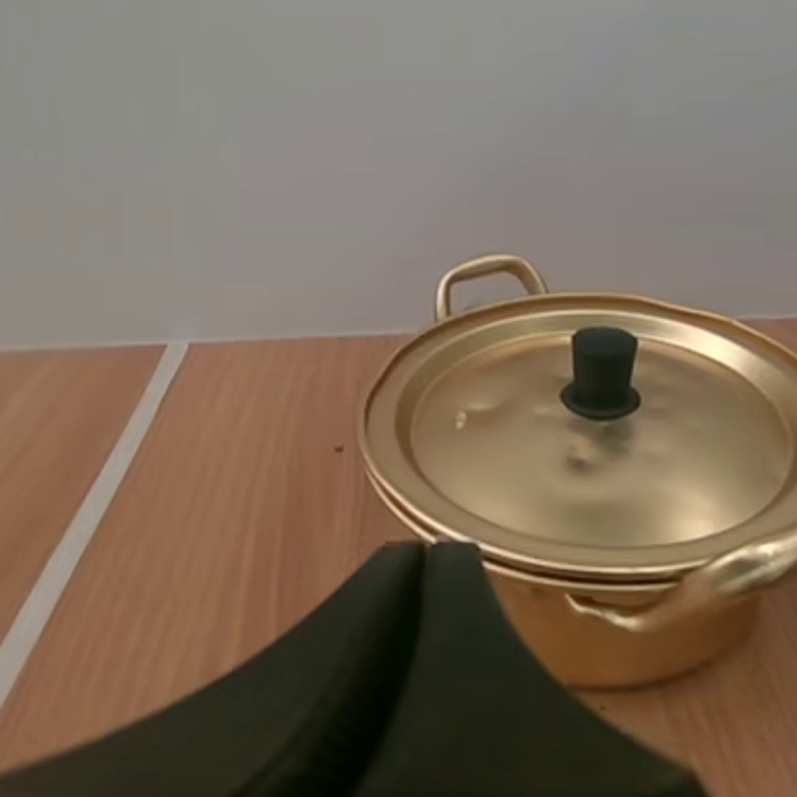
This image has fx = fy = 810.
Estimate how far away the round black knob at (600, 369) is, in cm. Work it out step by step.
True size: about 3.1 cm
Endpoints: (600, 328), (600, 419)
Size in pixels = 419 - 328 = 91 px
Depth = focal length * true size / size in pixels = 810 * 3.1 / 91 = 27.6 cm
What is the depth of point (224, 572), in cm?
31.9
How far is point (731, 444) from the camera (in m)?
0.272
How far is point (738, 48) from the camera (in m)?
0.416
